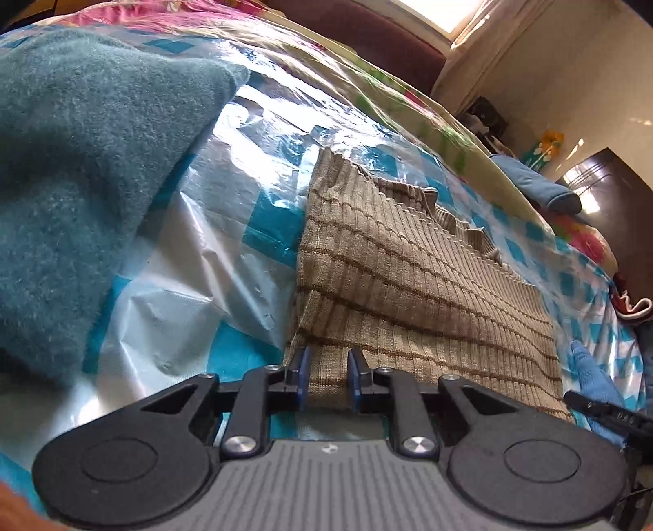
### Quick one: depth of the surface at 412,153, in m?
The surface at 412,153 sits about 0.46 meters away.

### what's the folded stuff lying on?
a shiny checked plastic sheet

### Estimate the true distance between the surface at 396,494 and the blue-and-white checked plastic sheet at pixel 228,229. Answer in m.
Straight line: 0.17 meters.

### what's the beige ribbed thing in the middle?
a folded knit garment

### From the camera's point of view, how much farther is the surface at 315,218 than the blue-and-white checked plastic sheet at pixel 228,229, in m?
That's about 0.03 meters.

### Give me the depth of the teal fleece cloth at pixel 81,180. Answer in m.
Roughly 0.09 meters from the viewpoint.

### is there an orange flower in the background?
yes, there is

